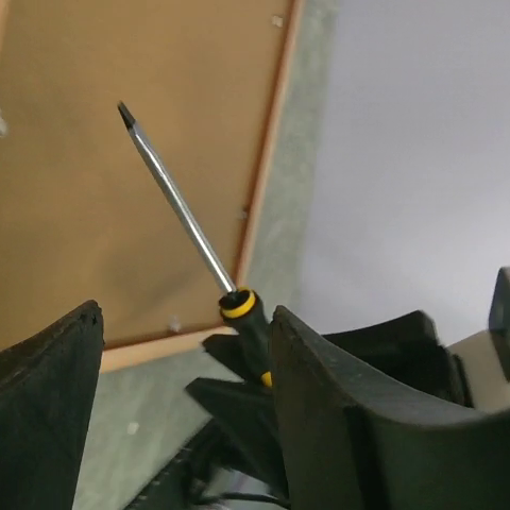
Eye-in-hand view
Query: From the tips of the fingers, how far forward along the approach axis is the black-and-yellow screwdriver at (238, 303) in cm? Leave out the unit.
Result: 3.6
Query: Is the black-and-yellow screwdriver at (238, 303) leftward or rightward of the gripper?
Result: right
